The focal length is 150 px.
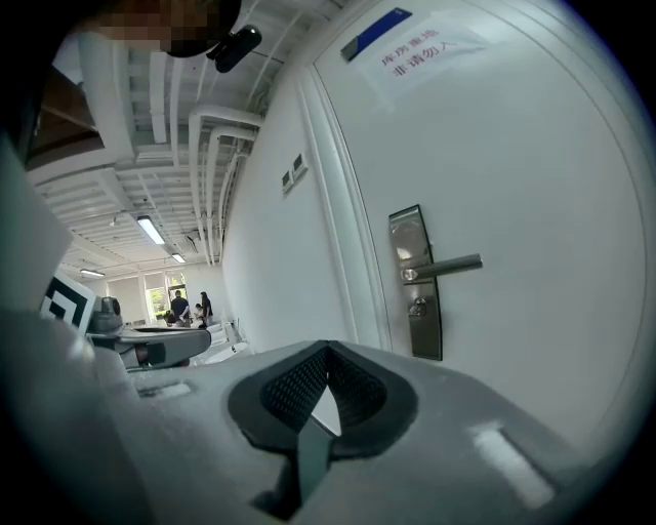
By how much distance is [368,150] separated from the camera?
0.332m

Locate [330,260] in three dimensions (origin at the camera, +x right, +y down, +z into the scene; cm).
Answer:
(0.6, -0.3, 47.7)

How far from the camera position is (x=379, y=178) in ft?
1.066

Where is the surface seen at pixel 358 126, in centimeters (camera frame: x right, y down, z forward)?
(8.0, -36.8, 33.9)

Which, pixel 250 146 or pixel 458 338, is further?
pixel 250 146

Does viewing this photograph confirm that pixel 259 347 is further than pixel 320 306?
Yes

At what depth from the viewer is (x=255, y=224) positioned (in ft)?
3.478

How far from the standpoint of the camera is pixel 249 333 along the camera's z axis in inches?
80.67

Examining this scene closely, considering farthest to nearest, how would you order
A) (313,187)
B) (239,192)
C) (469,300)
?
(239,192) → (313,187) → (469,300)

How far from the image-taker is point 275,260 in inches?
32.87

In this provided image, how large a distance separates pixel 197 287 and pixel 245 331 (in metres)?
2.966

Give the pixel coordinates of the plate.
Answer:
(415, 282)

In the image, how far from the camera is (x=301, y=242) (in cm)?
59.7

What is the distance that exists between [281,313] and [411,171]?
89.8 centimetres

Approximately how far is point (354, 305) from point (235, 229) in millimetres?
1971

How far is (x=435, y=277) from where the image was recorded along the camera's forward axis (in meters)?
0.258

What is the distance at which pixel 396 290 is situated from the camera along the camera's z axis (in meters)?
0.328

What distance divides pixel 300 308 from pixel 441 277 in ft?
1.849
